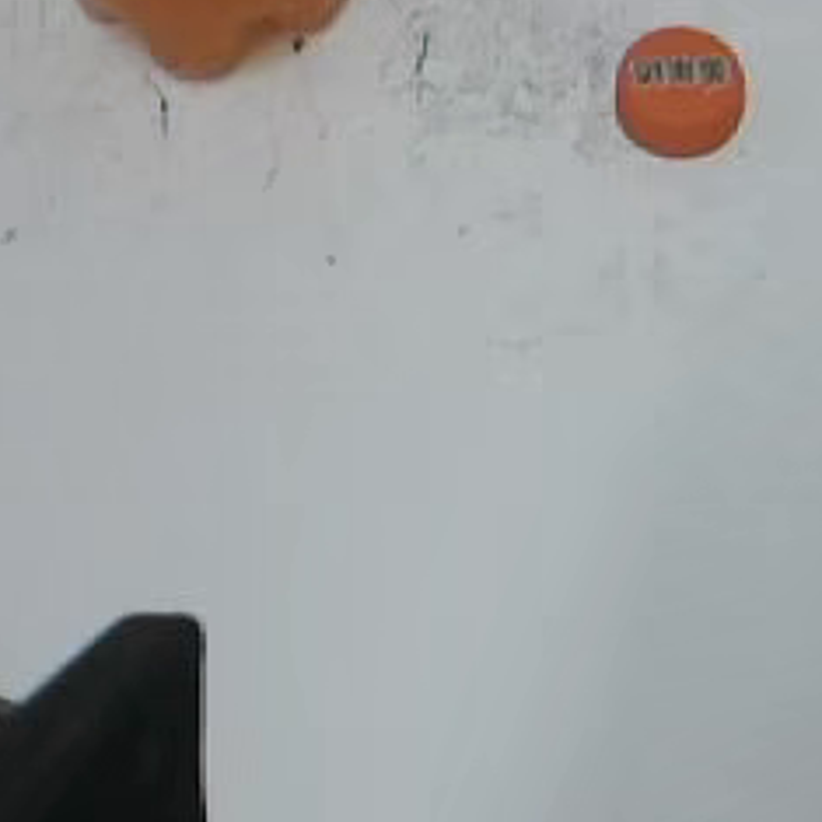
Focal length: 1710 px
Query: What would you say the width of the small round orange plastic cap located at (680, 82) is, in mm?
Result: approximately 28 mm
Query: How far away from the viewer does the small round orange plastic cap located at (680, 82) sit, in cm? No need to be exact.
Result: approximately 37 cm
